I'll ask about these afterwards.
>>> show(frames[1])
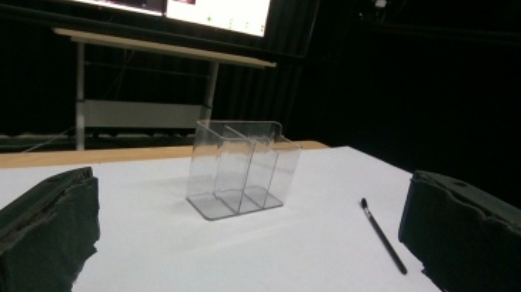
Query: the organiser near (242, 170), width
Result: 13.5 cm.
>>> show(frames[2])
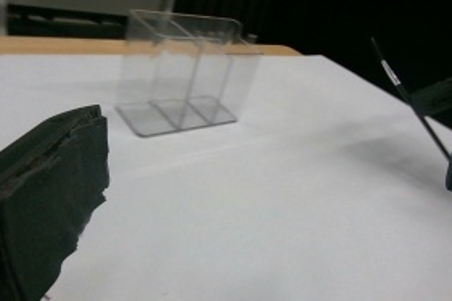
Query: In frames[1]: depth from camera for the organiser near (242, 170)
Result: 35.0 cm.
